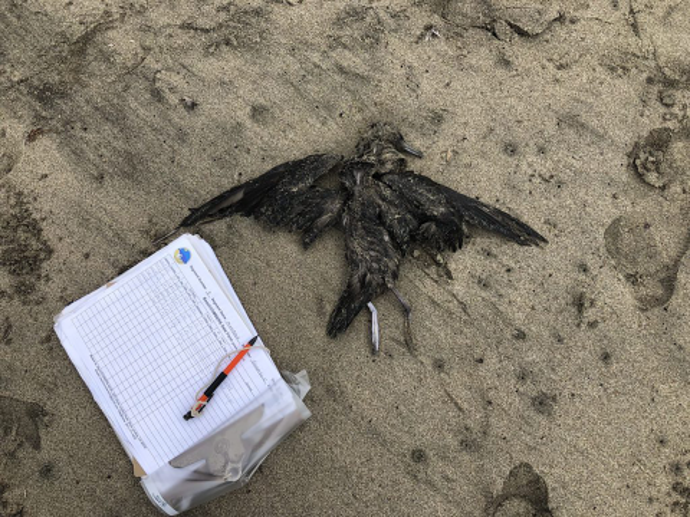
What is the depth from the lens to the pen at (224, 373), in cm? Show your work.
Edges: (252, 338), (187, 420)
Physical span across the view ≈ 13.3 cm
Span in pixels = √((252 - 187)² + (420 - 338)²) = 105 px
Focal length ≈ 540 px
Distance = focal length · physical span / span in pixels = 540 · 13.3 / 105 = 68.4 cm
